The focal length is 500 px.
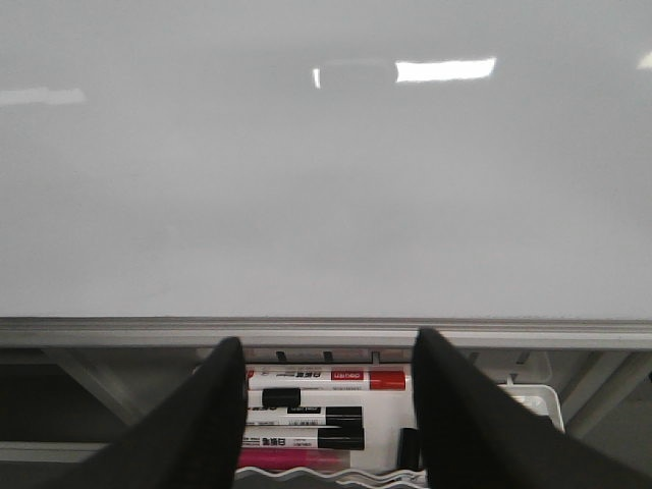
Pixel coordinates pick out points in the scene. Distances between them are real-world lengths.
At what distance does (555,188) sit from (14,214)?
30.4 centimetres

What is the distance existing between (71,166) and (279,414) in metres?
0.26

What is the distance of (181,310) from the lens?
30.8 cm

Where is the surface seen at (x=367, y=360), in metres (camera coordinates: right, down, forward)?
(0.032, 0.110, 0.434)

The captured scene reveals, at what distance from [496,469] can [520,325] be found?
246 millimetres

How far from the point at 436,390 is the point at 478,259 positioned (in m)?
0.20

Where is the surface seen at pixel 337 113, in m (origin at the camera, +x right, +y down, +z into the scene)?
(0.004, -0.062, 0.257)

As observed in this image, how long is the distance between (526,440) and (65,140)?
277mm

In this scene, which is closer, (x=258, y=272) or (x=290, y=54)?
(x=290, y=54)

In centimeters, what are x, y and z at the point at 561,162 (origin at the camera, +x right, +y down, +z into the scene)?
(12.0, -3.7, 26.0)

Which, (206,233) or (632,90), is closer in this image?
(632,90)

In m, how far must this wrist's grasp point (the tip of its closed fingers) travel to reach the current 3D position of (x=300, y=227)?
0.17

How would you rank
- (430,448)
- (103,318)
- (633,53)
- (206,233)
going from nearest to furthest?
(430,448) < (633,53) < (206,233) < (103,318)

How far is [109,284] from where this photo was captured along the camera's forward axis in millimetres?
305

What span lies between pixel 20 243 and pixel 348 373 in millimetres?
269

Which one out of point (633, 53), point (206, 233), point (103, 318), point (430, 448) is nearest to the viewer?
point (430, 448)

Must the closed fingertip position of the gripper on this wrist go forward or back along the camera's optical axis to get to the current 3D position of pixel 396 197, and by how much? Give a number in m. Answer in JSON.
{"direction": "forward", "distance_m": 0.155}

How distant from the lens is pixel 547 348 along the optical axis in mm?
292

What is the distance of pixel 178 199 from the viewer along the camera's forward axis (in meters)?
0.28

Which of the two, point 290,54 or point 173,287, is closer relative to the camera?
point 290,54

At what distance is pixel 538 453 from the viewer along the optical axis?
0.07 metres

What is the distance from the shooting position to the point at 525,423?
0.07 meters

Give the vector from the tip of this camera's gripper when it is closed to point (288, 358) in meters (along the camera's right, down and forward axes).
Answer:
(-0.037, 0.079, 0.327)

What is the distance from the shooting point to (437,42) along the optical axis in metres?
0.24

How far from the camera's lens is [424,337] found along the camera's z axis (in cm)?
10.8

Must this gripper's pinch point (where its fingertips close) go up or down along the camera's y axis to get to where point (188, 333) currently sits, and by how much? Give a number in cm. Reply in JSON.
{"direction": "down", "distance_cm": 3.0}

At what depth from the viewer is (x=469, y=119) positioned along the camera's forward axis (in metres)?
0.25
